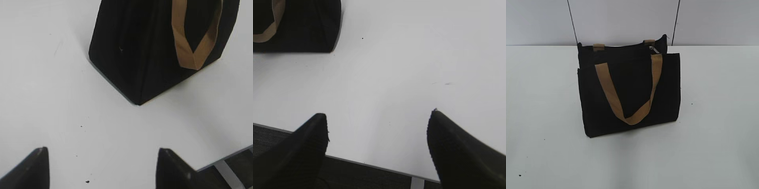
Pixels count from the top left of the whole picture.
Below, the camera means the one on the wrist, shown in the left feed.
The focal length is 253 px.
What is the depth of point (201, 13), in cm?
39.9
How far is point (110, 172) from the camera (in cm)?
36.5
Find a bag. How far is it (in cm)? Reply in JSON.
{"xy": [149, 41], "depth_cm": 37.0}
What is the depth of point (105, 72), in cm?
47.7
